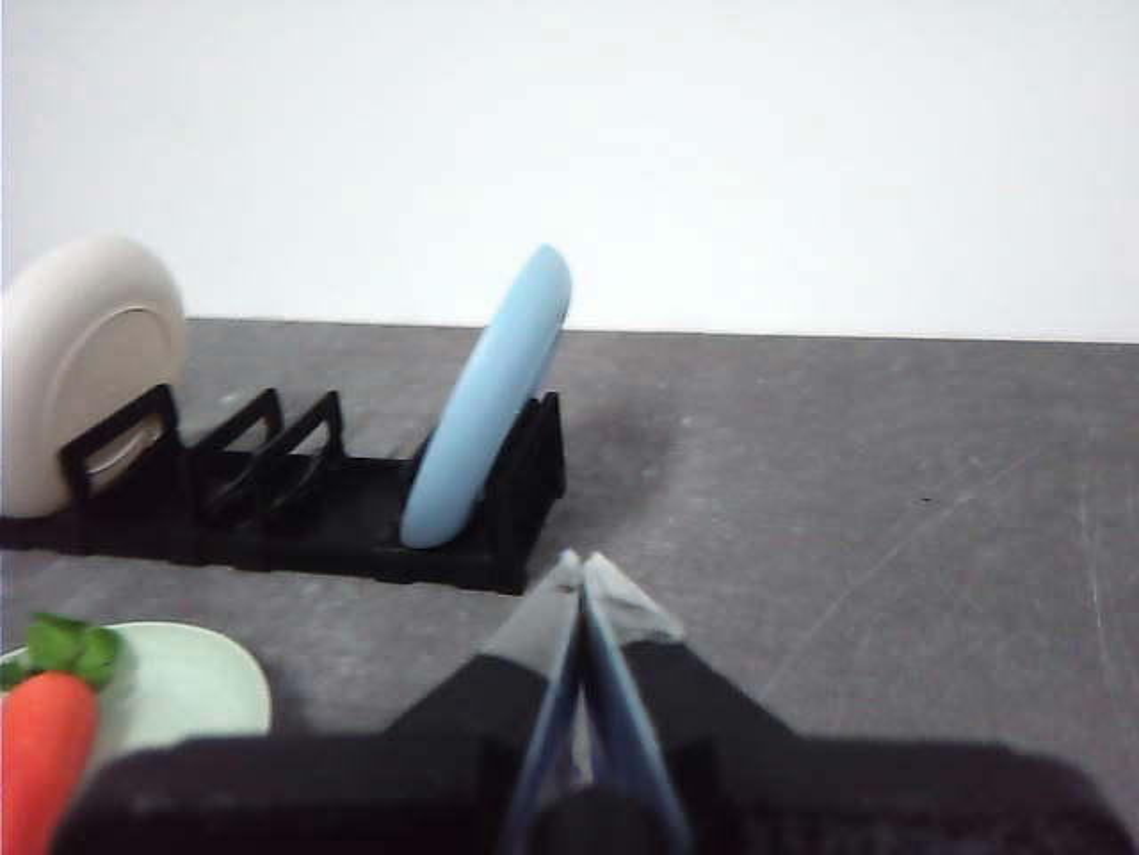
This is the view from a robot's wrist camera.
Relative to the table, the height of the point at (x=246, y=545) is 0.7 in.
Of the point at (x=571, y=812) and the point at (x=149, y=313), the point at (x=149, y=313) is lower.
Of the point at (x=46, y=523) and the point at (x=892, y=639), the point at (x=892, y=639) is lower.
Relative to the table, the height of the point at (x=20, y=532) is 0.6 in.
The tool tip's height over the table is 8.8 in.
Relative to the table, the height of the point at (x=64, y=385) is 4.8 in.
